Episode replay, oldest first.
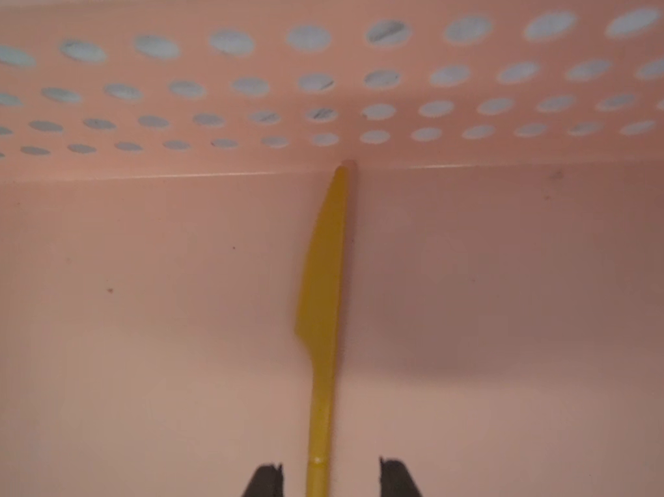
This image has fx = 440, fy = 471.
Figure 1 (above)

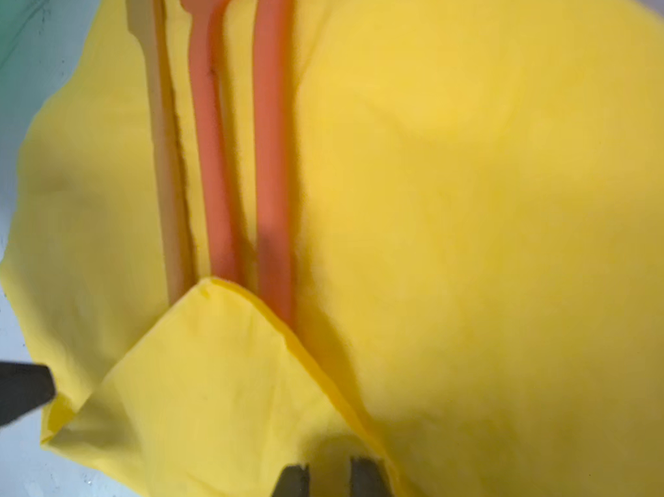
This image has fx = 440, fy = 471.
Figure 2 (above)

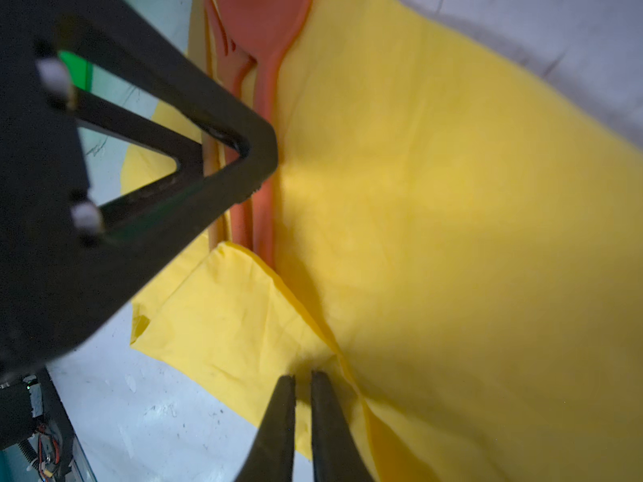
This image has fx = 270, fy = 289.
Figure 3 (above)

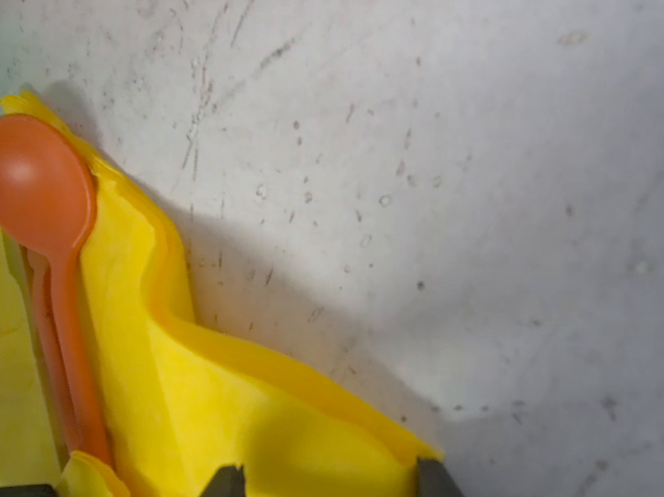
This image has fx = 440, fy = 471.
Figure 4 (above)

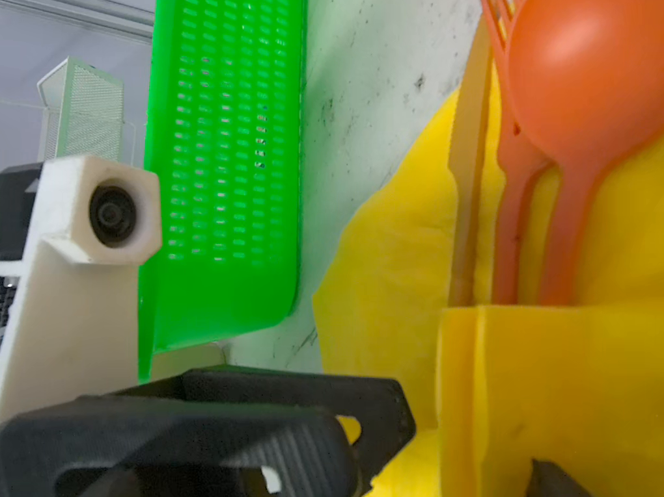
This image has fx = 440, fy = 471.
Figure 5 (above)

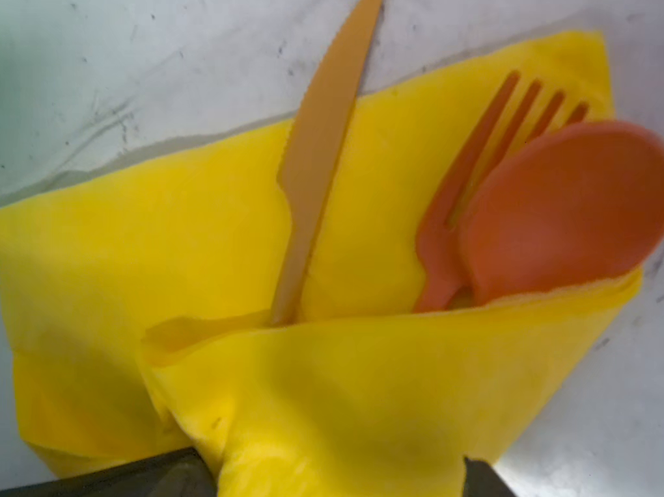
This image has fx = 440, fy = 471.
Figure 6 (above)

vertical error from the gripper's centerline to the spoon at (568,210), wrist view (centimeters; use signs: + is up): +4.9
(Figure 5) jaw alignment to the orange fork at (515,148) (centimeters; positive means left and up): (-5.7, +5.2)
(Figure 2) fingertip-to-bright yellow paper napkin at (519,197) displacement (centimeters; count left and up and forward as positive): (-3.3, +6.0, +0.6)
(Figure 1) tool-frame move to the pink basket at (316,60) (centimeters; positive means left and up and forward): (+0.0, +7.7, +3.2)
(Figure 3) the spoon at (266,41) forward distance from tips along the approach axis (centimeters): 5.5
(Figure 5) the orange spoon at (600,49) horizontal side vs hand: right
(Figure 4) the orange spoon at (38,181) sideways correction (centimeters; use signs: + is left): +9.2
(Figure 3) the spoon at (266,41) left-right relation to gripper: left
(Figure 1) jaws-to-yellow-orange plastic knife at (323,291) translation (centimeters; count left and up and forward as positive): (-0.1, +1.0, +5.6)
